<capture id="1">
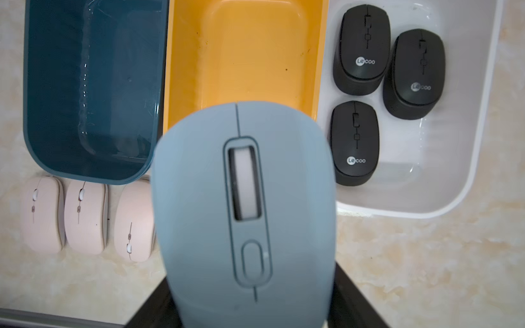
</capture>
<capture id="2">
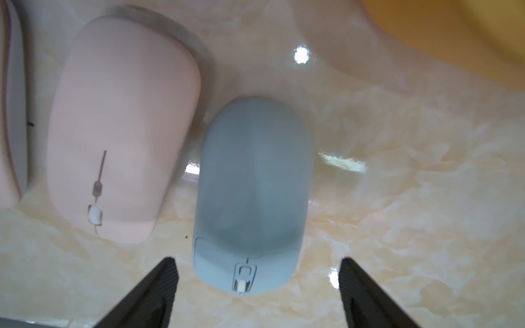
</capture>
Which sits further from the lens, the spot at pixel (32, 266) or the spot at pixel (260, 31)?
spot at pixel (32, 266)

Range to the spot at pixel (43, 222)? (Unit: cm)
13.2

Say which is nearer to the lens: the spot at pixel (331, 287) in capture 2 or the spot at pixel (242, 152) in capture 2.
spot at pixel (242, 152) in capture 2

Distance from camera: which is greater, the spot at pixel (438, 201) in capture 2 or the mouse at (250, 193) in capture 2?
spot at pixel (438, 201) in capture 2

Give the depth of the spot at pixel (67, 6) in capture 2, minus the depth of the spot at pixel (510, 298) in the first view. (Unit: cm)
-20.2

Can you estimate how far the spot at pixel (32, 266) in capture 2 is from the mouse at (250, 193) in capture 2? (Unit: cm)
16.3

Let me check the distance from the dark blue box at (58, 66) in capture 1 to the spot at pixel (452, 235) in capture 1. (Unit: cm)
53.7

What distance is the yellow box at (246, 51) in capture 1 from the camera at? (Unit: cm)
27.2

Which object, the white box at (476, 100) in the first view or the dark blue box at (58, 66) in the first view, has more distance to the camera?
dark blue box

